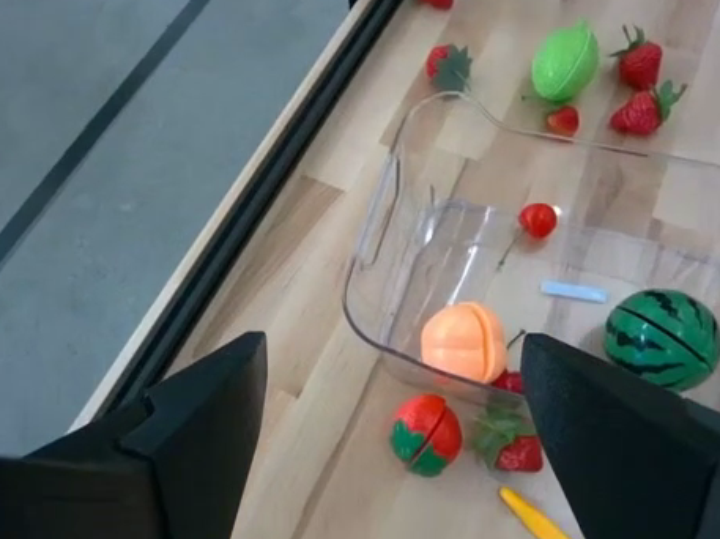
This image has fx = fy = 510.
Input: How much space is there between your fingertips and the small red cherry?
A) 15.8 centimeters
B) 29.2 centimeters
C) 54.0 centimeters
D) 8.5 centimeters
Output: B) 29.2 centimeters
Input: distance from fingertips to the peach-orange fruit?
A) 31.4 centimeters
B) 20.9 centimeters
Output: B) 20.9 centimeters
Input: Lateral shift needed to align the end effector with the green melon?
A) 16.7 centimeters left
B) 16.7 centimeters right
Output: B) 16.7 centimeters right
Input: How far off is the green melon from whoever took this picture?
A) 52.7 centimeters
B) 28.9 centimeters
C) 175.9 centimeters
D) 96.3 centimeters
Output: B) 28.9 centimeters
